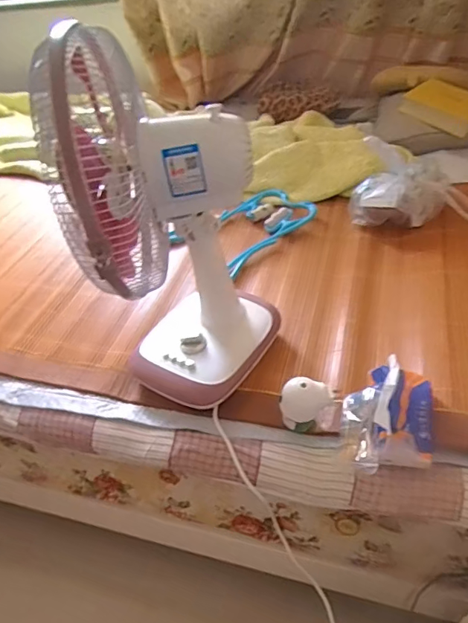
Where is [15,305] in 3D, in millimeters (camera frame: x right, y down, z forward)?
(-480, -12, 1003)

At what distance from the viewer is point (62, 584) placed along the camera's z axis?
1.470m

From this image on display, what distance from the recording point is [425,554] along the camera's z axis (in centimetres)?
68.7

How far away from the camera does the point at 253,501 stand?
737mm

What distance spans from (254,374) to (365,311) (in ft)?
0.849

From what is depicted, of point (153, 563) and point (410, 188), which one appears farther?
point (153, 563)

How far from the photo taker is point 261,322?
0.817m

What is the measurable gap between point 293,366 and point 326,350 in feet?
0.221

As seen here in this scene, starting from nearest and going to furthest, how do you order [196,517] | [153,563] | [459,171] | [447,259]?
1. [196,517]
2. [447,259]
3. [459,171]
4. [153,563]

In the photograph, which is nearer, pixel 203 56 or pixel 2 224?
pixel 2 224

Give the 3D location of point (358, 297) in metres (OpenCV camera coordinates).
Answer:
(0.249, -0.029, 0.910)

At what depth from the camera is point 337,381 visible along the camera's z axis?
755 mm

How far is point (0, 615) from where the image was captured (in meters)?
1.439

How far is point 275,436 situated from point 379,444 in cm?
15.9

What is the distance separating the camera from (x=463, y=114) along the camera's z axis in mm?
1288

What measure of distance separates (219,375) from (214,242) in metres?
0.216

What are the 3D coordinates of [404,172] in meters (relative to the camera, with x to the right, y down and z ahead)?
(0.376, -0.307, 1.011)

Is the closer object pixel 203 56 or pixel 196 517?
pixel 196 517

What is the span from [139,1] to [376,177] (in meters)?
1.203

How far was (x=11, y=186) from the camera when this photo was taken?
1457 millimetres

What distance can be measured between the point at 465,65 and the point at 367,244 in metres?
1.035

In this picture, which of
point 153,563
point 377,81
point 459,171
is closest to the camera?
point 459,171

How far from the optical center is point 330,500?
0.639 meters
